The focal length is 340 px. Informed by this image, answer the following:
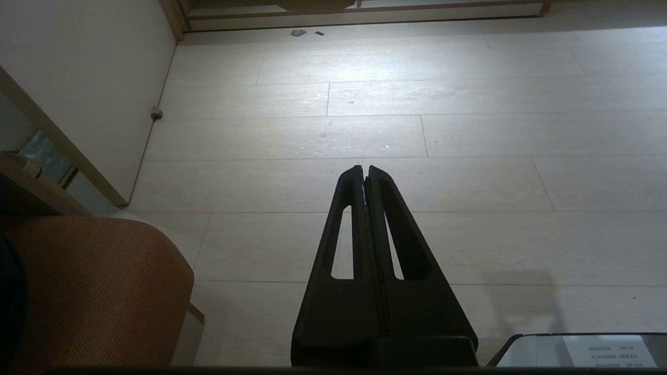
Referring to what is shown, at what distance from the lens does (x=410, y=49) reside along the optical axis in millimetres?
1380

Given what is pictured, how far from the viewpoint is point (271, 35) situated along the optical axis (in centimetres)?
152.1

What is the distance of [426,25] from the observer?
1487mm

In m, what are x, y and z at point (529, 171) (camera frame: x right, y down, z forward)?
(0.550, -0.044, 0.940)

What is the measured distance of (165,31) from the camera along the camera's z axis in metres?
1.43

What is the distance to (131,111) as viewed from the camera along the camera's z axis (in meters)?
1.07

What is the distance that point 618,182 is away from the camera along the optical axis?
2.944 ft

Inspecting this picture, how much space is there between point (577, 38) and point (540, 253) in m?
1.06

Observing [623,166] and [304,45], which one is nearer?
[623,166]

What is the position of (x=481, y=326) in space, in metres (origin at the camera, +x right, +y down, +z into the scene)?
(0.309, 0.288, 0.695)

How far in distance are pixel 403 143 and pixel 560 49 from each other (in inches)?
32.48

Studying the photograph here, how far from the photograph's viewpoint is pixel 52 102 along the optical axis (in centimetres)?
75.6

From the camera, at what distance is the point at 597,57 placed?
125.8 cm

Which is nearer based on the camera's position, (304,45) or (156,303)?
(156,303)

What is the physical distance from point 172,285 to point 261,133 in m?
0.78

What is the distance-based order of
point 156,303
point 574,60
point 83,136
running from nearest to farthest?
point 156,303 → point 83,136 → point 574,60

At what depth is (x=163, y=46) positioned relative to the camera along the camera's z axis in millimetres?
1381

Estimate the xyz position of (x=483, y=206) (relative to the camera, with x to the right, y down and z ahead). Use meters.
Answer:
(0.392, 0.050, 0.878)

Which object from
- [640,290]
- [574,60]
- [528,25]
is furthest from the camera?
[528,25]

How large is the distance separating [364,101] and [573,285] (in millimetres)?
800

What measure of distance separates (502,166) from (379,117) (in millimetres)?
406

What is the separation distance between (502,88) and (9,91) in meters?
1.35
